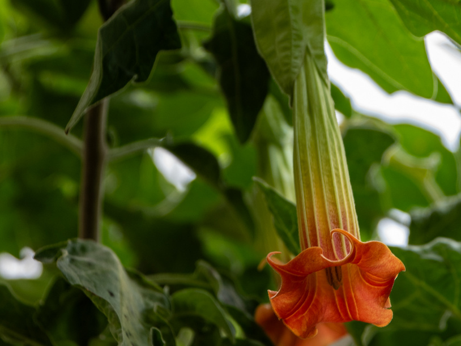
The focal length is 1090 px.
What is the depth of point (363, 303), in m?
0.636
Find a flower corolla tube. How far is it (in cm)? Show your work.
Position in the image: (328, 227)
Edges: (309, 56), (340, 320)
Size in pixels = sqrt((340 - 309)^2 + (320 - 56)^2) = 266 px
True size ≈ 15.6 cm
Distance = focal length * true size / size in pixels = 1090 * 15.6 / 266 = 63.9 cm
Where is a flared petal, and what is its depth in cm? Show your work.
Position in the image: (336, 286)
Edges: (272, 301), (404, 270)
Size in pixels = sqrt((404 - 272)^2 + (301 - 270)^2) = 136 px
True size ≈ 7.9 cm
Distance = focal length * true size / size in pixels = 1090 * 7.9 / 136 = 63.3 cm
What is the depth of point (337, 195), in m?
0.655
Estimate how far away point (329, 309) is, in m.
0.638
